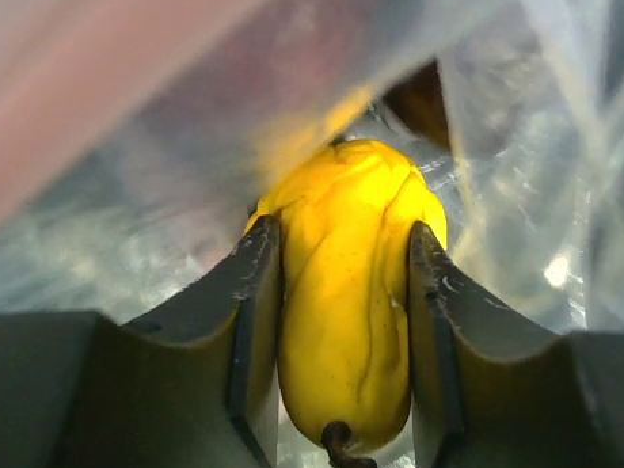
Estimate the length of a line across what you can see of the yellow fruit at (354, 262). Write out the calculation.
True size ≈ 7.3 cm
Endpoints: (332, 147), (389, 440)
Size in pixels = √((389 − 332)² + (440 − 147)²) = 298 px
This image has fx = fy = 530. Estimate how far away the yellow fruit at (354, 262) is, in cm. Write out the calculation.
Depth = focal length × true size ÷ size in pixels = 530 × 7.3 ÷ 298 = 13.0 cm
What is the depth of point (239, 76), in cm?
17.8
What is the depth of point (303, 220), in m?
0.129
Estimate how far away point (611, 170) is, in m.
0.241
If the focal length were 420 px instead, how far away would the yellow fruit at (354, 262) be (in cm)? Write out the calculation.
Depth = focal length × true size ÷ size in pixels = 420 × 7.3 ÷ 298 = 10.3 cm
